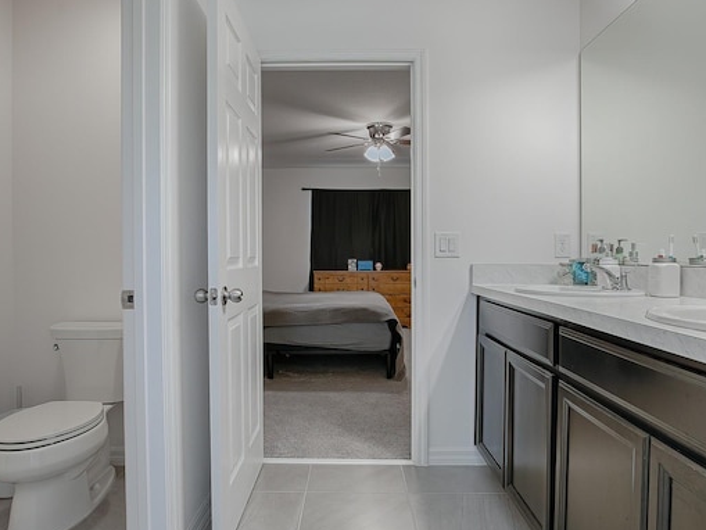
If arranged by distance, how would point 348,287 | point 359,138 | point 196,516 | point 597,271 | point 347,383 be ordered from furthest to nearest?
point 348,287
point 359,138
point 347,383
point 597,271
point 196,516

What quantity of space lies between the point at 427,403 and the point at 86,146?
2081 mm

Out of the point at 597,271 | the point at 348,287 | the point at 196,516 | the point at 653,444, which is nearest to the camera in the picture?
the point at 653,444

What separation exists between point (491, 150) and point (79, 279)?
2.11m

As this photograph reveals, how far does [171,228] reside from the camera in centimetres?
146

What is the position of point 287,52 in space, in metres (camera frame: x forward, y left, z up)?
(2.29, 0.31, 1.02)

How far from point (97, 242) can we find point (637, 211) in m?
2.45

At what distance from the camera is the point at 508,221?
2.34 m

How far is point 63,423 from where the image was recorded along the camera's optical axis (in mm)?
1718

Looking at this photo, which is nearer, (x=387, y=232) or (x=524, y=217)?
(x=524, y=217)

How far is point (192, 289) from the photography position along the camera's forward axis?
5.46 ft

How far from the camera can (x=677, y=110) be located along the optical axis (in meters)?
1.78

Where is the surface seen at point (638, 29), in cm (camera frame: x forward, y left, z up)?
(196, -115, 95)

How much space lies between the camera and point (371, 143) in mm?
5245

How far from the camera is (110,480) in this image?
6.80 ft

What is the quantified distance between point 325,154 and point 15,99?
4.31 metres

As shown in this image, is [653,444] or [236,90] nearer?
[653,444]

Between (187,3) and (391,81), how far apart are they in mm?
2243

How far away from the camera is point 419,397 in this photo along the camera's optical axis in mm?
2320

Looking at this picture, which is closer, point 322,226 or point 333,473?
point 333,473

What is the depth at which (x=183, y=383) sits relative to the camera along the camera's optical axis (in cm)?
156

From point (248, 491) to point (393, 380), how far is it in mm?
2058

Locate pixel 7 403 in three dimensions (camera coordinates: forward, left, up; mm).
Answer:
(2240, 1661, -663)
